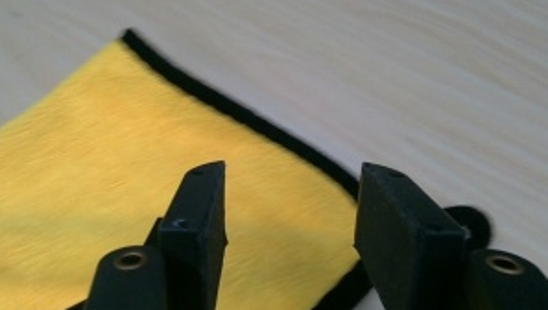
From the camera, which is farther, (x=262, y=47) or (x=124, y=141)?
(x=262, y=47)

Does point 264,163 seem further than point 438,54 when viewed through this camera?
No

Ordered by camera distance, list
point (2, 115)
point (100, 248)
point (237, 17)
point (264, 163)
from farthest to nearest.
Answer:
point (237, 17)
point (2, 115)
point (264, 163)
point (100, 248)

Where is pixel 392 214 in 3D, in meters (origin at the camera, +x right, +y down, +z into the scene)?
(0.024, 0.012, 0.083)

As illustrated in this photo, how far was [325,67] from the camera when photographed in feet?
0.76

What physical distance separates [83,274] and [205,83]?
11.8 cm

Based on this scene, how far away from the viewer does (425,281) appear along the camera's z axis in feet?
0.24

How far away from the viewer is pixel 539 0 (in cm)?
25.5

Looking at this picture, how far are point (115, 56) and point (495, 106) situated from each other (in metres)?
0.21

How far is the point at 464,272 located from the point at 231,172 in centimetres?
13.6

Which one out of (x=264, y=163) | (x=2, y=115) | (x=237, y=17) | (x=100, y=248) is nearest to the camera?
(x=100, y=248)

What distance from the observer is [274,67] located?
0.23 metres

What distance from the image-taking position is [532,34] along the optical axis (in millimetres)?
240

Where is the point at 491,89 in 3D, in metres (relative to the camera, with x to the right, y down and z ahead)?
(0.115, -0.035, 0.218)

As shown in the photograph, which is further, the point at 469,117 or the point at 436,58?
the point at 436,58

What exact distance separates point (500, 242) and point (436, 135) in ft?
0.19

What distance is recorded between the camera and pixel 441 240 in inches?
2.81

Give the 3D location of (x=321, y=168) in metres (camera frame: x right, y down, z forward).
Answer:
(0.023, 0.007, 0.195)

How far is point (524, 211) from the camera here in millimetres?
180

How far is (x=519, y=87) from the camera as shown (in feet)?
0.72

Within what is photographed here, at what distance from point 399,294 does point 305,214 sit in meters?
0.10

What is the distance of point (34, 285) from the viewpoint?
0.17 m
